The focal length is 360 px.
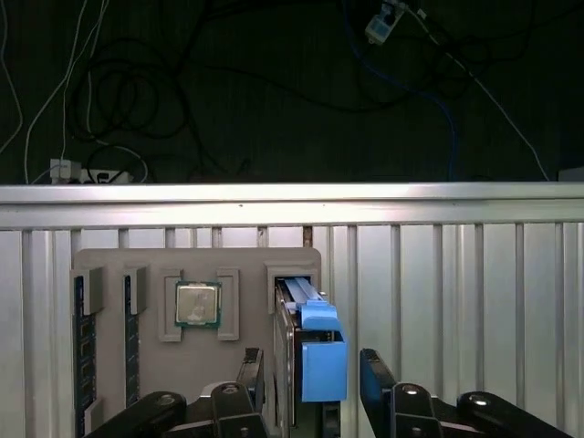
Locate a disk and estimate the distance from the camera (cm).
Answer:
(315,338), 15.9 cm

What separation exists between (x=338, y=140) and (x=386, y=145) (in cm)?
16.1

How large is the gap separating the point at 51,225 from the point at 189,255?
121 mm

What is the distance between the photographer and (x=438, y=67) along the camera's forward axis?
1189 mm

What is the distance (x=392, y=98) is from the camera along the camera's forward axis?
46.55 inches

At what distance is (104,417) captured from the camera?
0.29 m

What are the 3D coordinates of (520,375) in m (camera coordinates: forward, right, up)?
(0.332, 0.212, -0.141)

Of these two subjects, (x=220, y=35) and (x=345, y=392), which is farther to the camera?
(x=220, y=35)

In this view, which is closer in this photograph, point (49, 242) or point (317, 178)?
point (49, 242)

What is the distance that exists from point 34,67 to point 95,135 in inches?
11.16

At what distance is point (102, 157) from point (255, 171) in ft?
1.59

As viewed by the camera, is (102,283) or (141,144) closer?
(102,283)

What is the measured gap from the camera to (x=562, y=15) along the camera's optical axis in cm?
121.5

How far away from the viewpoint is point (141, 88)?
1137mm

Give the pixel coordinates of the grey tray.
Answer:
(137, 265)

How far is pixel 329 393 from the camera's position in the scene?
0.16 metres

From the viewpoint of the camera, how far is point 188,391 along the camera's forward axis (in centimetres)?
30.0

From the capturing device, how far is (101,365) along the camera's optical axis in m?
0.29

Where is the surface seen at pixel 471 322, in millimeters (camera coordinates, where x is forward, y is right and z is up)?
(328, 164, -90)
